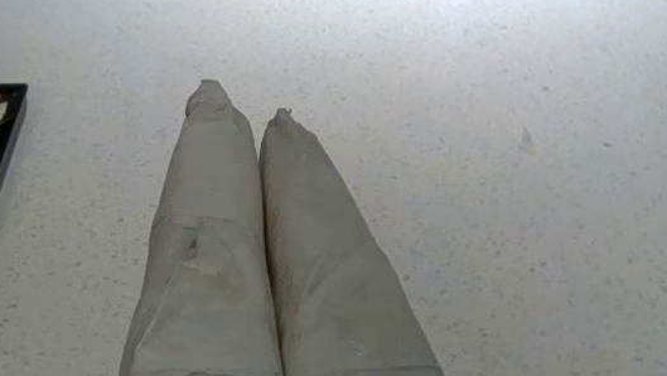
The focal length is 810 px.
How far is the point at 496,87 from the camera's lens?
66.4 centimetres

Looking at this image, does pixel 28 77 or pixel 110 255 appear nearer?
pixel 110 255

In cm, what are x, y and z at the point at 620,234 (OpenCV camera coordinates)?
(16.6, 2.8, 51.6)

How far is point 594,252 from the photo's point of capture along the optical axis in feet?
1.636

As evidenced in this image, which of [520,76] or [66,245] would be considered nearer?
[66,245]

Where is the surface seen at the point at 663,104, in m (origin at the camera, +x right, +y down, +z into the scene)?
(0.242, -0.062, 0.660)

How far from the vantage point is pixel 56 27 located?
27.78 inches

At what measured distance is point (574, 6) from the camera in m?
0.811

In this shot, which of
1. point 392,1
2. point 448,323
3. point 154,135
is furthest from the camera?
point 392,1

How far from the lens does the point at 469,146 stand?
584 mm

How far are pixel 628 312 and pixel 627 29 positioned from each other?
0.392m

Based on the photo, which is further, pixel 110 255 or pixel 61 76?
pixel 61 76

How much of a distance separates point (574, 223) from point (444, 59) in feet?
0.737

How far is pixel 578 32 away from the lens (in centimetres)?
76.5

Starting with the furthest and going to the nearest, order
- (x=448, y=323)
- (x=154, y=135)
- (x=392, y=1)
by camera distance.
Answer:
(x=392, y=1), (x=154, y=135), (x=448, y=323)

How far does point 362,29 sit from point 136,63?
0.206 meters

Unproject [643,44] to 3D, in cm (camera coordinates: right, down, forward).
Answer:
(25.8, -12.2, 74.7)

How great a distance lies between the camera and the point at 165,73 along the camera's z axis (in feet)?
2.114

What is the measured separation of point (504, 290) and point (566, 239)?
0.068 m

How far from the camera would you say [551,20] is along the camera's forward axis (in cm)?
78.4

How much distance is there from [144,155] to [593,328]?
29.4 cm

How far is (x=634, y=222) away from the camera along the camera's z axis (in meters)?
0.527

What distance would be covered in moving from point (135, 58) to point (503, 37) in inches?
12.63
